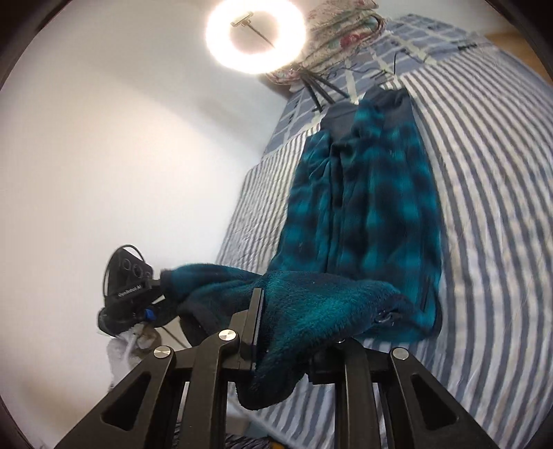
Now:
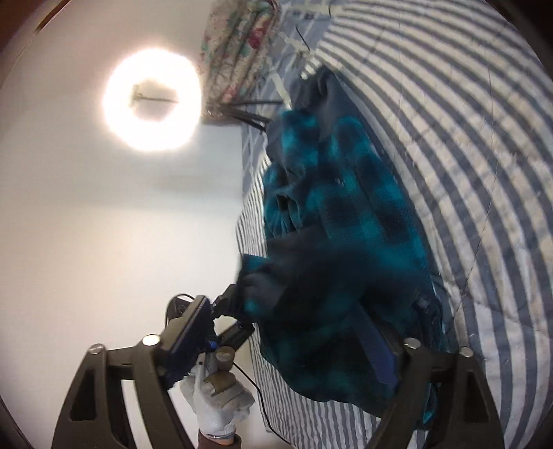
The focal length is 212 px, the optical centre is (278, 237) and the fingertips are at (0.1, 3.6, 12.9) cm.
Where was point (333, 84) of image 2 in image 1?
[407, 102]
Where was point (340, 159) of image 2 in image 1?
[397, 141]
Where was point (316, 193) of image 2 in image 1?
[376, 151]
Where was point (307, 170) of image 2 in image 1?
[372, 135]
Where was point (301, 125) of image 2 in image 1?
[373, 112]
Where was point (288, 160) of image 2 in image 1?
[359, 124]
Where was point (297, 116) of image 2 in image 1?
[371, 107]
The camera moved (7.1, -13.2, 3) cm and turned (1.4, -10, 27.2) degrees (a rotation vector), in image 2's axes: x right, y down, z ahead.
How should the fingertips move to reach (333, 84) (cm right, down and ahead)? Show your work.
Match in image 1: (407, 102)
Lens distortion: too large to triangulate
Estimated depth ~ 22.0 cm
Right of the camera ~ 7.2 cm
Down from the camera ~ -20.2 cm
Offset = (right, down, depth) - fingertips = (7.2, -20.2, 22.0) - (0.1, 3.6, 12.9) = (7.1, -23.8, 9.1) cm
Would closing now pinch that exact spot? no
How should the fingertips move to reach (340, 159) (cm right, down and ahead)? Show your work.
Match in image 1: (397, 141)
Lens distortion: too large to triangulate
Estimated depth ~ 20.3 cm
Right of the camera ~ 6.4 cm
Down from the camera ~ -8.0 cm
Offset = (right, down, depth) - fingertips = (6.4, -8.0, 20.3) - (0.1, 3.6, 12.9) = (6.3, -11.6, 7.4) cm
Would closing now pinch that exact spot? no
